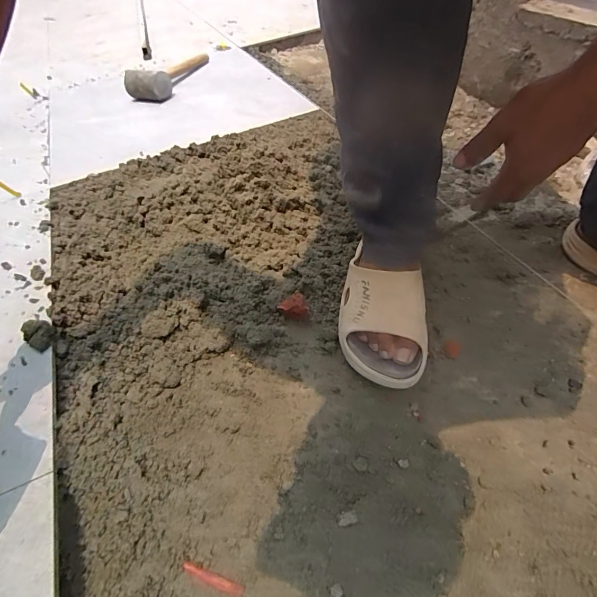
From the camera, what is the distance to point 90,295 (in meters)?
0.550

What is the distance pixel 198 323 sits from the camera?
1.716ft

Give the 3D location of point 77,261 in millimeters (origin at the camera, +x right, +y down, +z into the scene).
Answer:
(-347, -58, 607)

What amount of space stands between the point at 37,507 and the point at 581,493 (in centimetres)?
51.4

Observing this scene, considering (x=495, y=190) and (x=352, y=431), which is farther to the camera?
(x=352, y=431)

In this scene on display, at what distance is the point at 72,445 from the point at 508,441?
46.7 centimetres

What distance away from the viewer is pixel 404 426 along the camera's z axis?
424 mm

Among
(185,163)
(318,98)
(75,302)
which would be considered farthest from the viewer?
(318,98)

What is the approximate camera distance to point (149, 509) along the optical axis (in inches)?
14.98

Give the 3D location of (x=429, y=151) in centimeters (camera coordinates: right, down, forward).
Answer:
(14.1, -15.7, 40.8)

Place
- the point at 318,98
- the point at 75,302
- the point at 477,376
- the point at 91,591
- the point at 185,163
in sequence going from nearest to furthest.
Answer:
the point at 91,591
the point at 477,376
the point at 75,302
the point at 185,163
the point at 318,98

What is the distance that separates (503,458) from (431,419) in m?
0.078

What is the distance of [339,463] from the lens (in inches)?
16.04

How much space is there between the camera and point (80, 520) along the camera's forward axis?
385 mm

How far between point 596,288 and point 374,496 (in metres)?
0.414

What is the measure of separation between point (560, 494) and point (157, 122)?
3.339ft

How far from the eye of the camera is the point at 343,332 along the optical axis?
1.560 ft

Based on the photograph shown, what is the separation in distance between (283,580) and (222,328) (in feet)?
0.936

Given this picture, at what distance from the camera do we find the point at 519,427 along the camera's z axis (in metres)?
0.411

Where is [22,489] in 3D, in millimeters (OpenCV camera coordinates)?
(-264, 183, 372)

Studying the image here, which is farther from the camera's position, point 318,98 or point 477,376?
point 318,98

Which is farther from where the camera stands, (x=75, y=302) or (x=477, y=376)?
(x=75, y=302)

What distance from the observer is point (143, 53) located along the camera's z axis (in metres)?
1.268
